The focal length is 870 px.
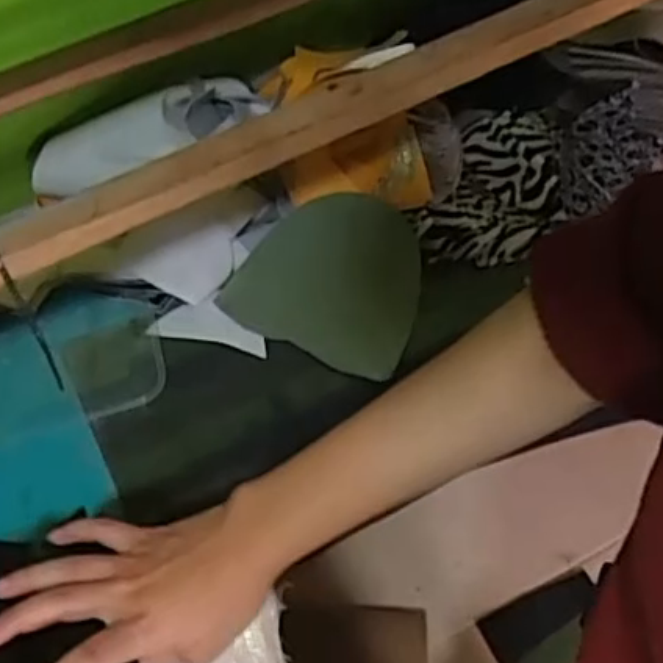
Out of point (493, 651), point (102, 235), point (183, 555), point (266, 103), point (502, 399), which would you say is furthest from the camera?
point (493, 651)

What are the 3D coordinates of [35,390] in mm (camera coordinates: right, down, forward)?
(-262, 51, 758)

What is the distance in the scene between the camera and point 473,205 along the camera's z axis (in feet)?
2.666

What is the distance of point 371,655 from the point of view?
1.117 meters

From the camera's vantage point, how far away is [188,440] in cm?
113.3

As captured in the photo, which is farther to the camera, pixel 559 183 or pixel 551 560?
pixel 551 560

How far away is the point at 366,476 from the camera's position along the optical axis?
1.481 ft

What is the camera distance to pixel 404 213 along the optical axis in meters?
0.794

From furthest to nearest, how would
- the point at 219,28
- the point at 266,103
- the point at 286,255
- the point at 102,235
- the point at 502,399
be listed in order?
1. the point at 266,103
2. the point at 286,255
3. the point at 219,28
4. the point at 102,235
5. the point at 502,399

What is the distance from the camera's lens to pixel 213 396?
111.4cm

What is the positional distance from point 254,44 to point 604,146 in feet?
1.133

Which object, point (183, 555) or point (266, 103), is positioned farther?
point (266, 103)

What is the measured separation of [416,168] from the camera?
80.7 centimetres

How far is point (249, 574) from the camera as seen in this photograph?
46.8 cm

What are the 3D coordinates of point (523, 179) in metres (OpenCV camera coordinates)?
(0.168, -0.136, 0.779)

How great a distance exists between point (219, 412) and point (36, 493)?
1.427 ft

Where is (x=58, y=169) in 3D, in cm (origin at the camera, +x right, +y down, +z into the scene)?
(-25.9, -15.4, 80.5)

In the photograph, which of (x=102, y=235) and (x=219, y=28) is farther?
(x=219, y=28)

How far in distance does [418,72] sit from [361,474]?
29.5 cm

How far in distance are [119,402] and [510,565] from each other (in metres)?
0.711

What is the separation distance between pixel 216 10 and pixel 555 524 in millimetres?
870

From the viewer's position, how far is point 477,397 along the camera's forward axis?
17.05 inches

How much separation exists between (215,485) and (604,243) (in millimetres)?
872
